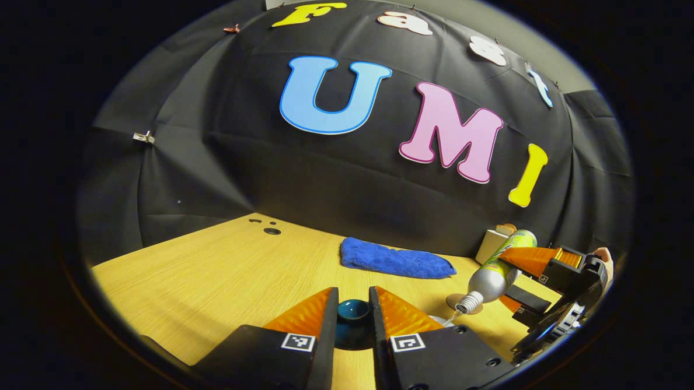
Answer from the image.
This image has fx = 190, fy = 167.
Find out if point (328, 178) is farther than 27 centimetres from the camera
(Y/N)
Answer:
Y
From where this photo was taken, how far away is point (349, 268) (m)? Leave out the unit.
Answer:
0.407
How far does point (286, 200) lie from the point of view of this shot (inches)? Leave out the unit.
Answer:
24.2
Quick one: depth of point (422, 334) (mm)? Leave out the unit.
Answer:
58
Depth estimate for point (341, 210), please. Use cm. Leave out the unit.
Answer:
60.0
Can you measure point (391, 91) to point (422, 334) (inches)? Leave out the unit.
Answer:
25.2
